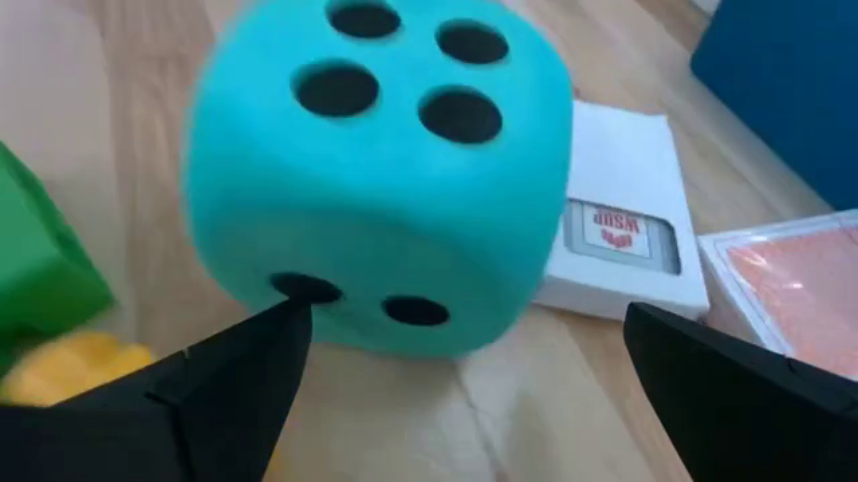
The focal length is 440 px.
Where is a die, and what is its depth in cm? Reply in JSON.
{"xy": [377, 168], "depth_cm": 7.6}
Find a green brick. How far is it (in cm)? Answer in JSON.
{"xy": [55, 292], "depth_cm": 11.6}
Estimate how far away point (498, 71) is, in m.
0.09
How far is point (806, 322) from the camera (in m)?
0.15
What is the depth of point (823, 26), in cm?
18.9
